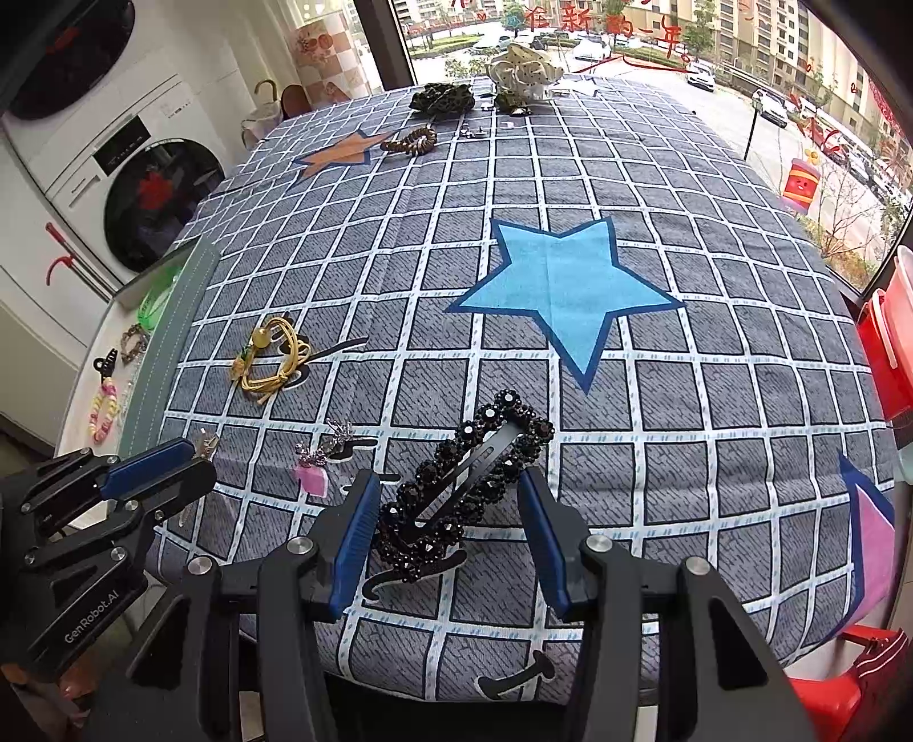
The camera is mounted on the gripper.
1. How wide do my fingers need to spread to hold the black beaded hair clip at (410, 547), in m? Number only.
0.025
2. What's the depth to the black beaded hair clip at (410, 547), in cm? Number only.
11.1
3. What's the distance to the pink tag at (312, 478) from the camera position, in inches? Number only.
6.4
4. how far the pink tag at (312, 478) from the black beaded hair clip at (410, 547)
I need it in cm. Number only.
7.6
